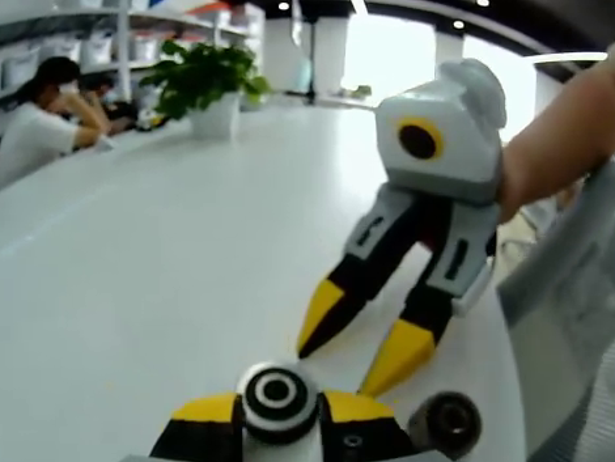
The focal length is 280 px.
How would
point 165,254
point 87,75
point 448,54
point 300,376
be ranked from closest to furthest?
point 300,376 → point 165,254 → point 87,75 → point 448,54

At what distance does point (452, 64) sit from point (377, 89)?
16.289 ft

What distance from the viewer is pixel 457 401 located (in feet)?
0.369

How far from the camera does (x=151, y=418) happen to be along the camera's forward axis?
10.9cm

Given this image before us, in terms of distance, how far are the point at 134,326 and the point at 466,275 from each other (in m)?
0.215

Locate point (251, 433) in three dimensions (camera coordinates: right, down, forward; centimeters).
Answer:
(-2.5, 10.0, 10.9)

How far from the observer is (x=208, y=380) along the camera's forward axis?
13.8 cm

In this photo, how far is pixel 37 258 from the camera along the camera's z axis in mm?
215

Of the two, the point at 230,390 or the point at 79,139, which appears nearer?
the point at 230,390

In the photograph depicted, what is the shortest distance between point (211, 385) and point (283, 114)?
125.9 cm

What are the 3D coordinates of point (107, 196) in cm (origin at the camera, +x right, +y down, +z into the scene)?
(-32.1, -6.6, 36.7)

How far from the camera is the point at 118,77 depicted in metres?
1.616

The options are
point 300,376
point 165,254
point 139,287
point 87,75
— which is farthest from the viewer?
point 87,75

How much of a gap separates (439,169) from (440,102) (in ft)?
0.125

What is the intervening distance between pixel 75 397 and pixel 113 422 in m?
0.037

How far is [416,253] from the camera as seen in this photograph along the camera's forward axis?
277 millimetres

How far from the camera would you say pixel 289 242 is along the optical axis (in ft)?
0.900

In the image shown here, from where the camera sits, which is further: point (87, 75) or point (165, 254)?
point (87, 75)

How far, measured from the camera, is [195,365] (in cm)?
14.6

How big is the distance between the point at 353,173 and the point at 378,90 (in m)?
4.681

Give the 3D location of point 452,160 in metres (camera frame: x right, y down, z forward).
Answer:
(0.078, -0.039, 0.132)

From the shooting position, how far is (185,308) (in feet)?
0.613
